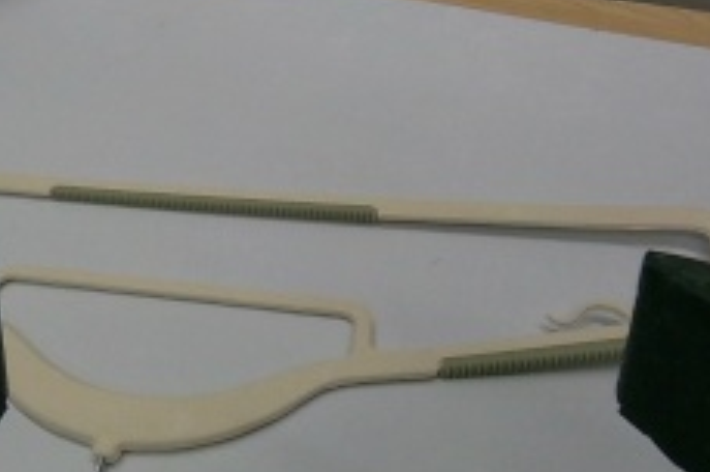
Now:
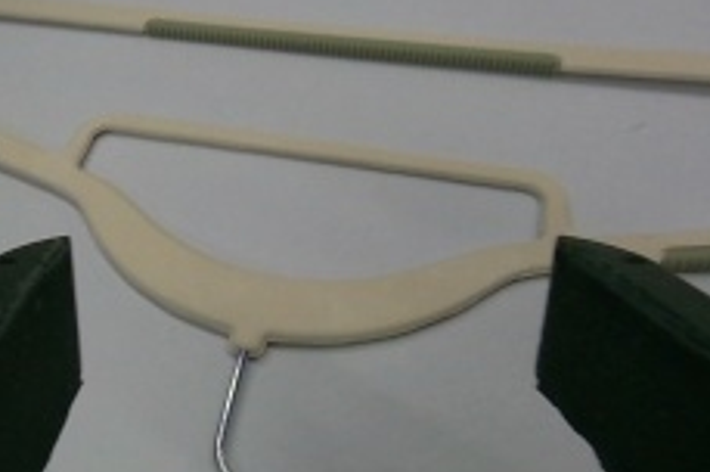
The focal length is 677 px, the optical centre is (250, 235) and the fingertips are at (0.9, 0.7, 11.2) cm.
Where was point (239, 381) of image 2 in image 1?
out of view
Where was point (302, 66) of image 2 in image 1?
[175, 221]
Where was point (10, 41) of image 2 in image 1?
out of view
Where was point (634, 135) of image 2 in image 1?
[431, 268]
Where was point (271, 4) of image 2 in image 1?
[155, 170]
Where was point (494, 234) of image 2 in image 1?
[312, 353]
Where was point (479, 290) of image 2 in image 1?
[297, 399]
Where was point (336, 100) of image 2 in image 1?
[199, 248]
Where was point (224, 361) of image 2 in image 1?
[86, 467]
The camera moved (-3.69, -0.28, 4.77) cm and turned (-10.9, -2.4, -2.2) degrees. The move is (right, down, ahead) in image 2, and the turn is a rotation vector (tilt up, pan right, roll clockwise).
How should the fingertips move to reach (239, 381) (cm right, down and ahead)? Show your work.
Match in image 1: out of view, so can't triangulate
Depth by eye ≈ 16.8 cm
Right of the camera = (x - centre x) * depth / focal length = (239 - 250) * 16.8 / 677 = -0.3 cm
Down from the camera = (y - centre y) * depth / focal length = (381 - 235) * 16.8 / 677 = 3.6 cm
Offset = (right, down, depth) - fingertips = (-0.3, 3.6, 16.8) - (0.9, 0.7, 11.2) = (-1.2, 2.9, 5.6) cm
Between the fingers? no
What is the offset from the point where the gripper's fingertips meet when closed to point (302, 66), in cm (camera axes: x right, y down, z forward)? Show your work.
Match in image 1: (175, 221)
Lens distortion: small
With the camera's turn undone = (175, 221) rotated by (10.9, 2.4, 2.2) degrees = (205, 88)
Shift in x = 205 - 302 = -97 px
Pixels from centre = 205 - 250 = -45 px
Depth = (focal length * move right - pixels from centre * move ahead) / shift = (677 * (-3.69) - (-45) * 4.77) / (-97) = (-2498.13 - (-214.65)) / (-97) = -2283.48 / (-97) = 23.5 cm
Right of the camera = (x - centre x) * depth / focal length = (302 - 250) * 23.5 / 677 = 1.8 cm
Down from the camera = (y - centre y) * depth / focal length = (66 - 235) * 23.5 / 677 = -5.9 cm
Offset = (right, down, depth) - fingertips = (1.8, -5.9, 23.5) - (0.9, 0.7, 11.2) = (0.9, -6.6, 12.3) cm
Between the fingers? no
